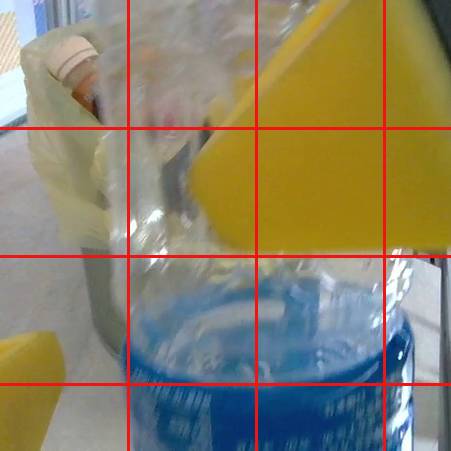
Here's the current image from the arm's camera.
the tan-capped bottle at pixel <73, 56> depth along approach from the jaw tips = 21.6 cm
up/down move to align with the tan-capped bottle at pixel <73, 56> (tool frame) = up 3.4 cm
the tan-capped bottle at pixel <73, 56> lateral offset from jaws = left 12.8 cm
